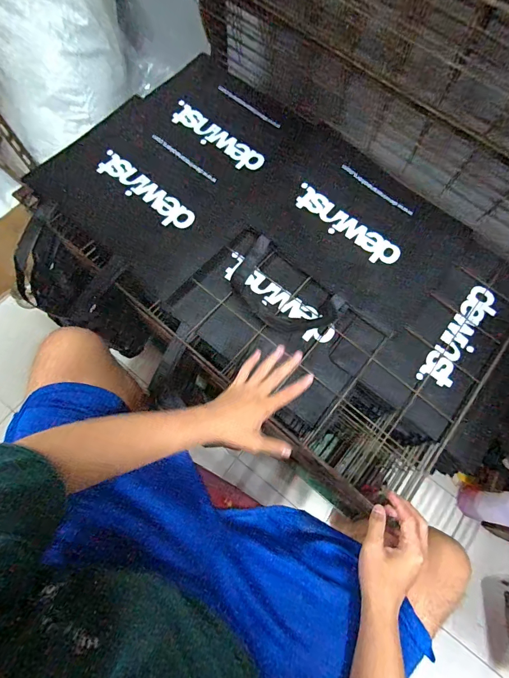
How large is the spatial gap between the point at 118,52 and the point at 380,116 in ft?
2.77

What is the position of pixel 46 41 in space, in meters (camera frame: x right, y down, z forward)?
(-0.571, -0.817, 0.970)

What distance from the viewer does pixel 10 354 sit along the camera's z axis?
1.29 metres

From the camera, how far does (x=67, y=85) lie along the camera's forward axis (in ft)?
3.31

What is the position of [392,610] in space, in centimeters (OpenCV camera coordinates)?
(16.0, 31.4, 40.9)

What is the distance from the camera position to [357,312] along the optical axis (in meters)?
0.74

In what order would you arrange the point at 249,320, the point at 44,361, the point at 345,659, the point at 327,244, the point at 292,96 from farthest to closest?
1. the point at 292,96
2. the point at 327,244
3. the point at 249,320
4. the point at 44,361
5. the point at 345,659

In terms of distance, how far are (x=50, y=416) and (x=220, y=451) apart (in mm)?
584

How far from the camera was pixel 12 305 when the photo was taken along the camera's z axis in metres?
1.21

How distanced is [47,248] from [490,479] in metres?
1.32

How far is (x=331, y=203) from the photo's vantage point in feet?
2.73

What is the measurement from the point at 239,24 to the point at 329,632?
3.844ft

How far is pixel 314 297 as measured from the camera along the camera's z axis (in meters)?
0.75

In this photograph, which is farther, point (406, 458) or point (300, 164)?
point (300, 164)

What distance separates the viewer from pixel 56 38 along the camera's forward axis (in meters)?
0.96

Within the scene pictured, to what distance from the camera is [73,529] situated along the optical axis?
363 mm

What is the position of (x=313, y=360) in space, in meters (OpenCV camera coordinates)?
(0.117, 0.042, 0.706)

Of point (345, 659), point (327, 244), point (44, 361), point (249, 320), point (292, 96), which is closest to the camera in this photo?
point (345, 659)

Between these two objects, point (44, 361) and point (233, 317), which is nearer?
point (44, 361)

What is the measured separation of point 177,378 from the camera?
73.1 centimetres

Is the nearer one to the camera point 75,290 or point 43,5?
point 75,290

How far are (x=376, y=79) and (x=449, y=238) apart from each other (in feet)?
1.23

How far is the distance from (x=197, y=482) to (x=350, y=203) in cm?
69.2
